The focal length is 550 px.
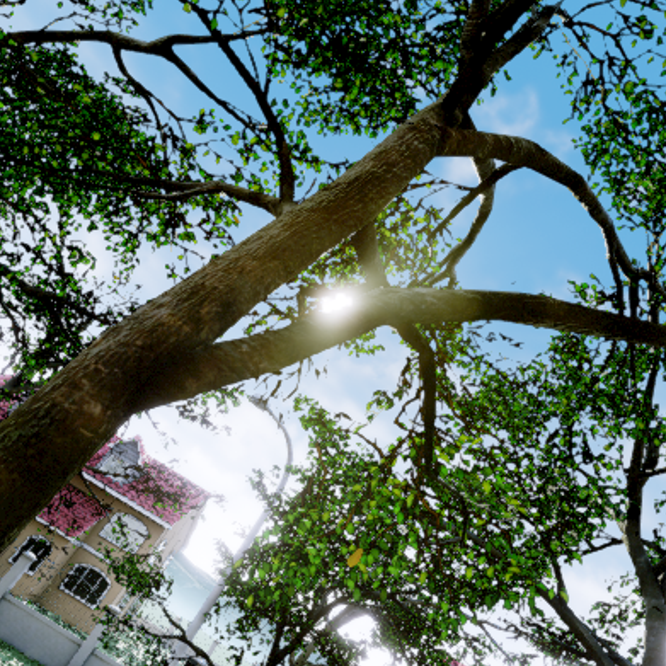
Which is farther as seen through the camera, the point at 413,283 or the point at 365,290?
the point at 413,283

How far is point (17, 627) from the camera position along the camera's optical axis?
19.3 m

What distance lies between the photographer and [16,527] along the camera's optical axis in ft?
9.32

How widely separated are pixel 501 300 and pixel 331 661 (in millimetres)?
9602

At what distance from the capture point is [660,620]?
920 centimetres

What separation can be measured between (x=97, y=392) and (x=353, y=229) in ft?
6.62

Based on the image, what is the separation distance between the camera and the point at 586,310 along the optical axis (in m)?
3.70

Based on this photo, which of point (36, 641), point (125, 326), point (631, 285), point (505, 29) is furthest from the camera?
point (36, 641)

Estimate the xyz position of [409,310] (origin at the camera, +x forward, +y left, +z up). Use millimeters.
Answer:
(3688, -533, 150)

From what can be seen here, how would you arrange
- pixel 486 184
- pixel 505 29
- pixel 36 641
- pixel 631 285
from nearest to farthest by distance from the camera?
pixel 505 29 < pixel 486 184 < pixel 631 285 < pixel 36 641

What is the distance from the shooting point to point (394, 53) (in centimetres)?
861

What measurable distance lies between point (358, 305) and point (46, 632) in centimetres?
2147

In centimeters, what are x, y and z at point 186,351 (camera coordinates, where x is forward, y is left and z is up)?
(333, 86, -11)

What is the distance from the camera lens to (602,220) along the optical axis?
7387mm

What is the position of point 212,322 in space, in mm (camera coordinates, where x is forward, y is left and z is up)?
(3395, 725, 60)

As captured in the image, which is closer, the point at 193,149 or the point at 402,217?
the point at 402,217

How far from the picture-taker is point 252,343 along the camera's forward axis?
3459mm

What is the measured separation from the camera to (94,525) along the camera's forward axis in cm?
3032

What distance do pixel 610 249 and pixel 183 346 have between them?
268 inches

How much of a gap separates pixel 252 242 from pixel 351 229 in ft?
2.43

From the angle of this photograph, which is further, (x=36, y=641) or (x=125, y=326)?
(x=36, y=641)

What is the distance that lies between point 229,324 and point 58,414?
3.50 feet

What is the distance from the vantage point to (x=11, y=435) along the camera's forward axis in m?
2.83
